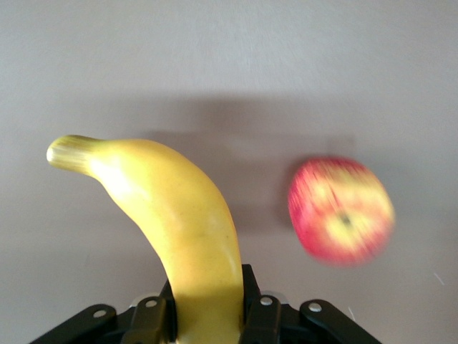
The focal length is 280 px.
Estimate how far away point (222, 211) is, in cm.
13.1
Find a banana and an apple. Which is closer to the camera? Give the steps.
Banana: pixel (162, 191), depth: about 12.0 cm
Apple: pixel (340, 209), depth: about 18.0 cm
Comparison: 12.0 < 18.0
Closer: banana
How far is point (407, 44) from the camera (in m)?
0.200
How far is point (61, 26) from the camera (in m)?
0.199
